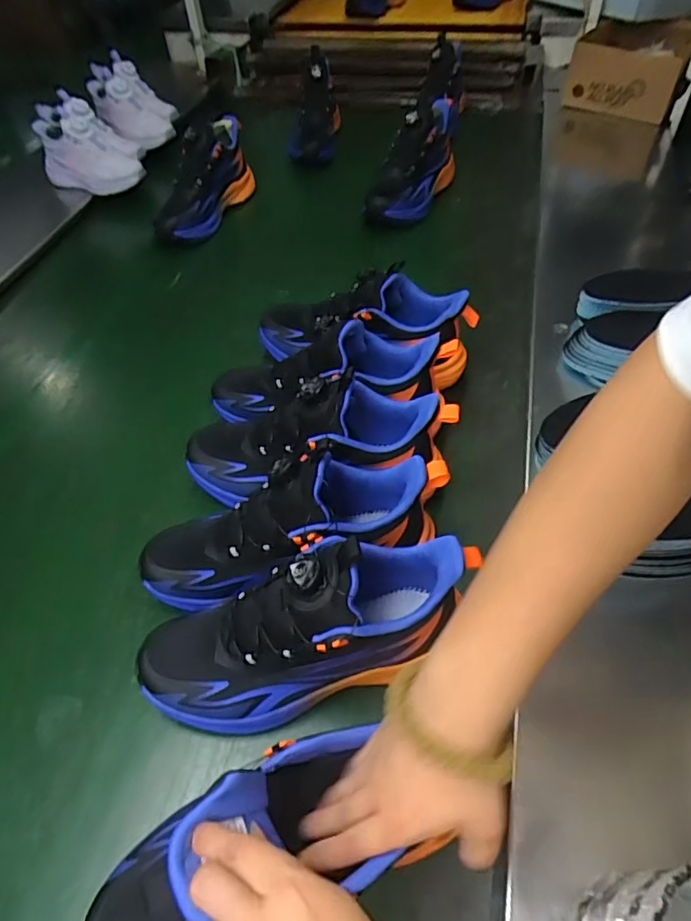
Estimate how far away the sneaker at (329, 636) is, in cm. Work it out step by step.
Edge pixels: (160, 710), (480, 551)
Physical size parallel to the image plane ≈ 27.0 cm
Size in the image = √((480 - 160)² + (710 - 551)²) = 357 px
Focal length ≈ 550 px
Depth = focal length · physical size / size in the image = 550 · 27.0 / 357 = 41.6 cm
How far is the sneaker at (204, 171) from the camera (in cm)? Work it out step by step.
Edge pixels: (233, 114), (187, 244)
Physical size parallel to the image plane ≈ 22.2 cm
Size in the image = √((233 - 187)² + (244 - 114)²) = 138 px
Depth = focal length · physical size / size in the image = 550 · 22.2 / 138 = 88.5 cm
